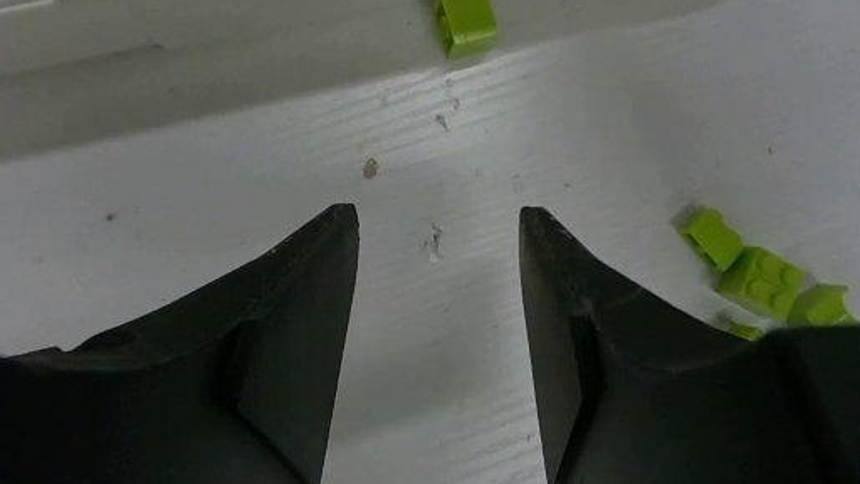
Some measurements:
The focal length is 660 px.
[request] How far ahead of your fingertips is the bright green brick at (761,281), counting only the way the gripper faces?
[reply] about 0.5 cm
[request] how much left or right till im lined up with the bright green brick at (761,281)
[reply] right by 8.7 cm
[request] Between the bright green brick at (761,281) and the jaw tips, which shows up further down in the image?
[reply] the bright green brick at (761,281)
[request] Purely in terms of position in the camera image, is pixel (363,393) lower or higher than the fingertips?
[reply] lower
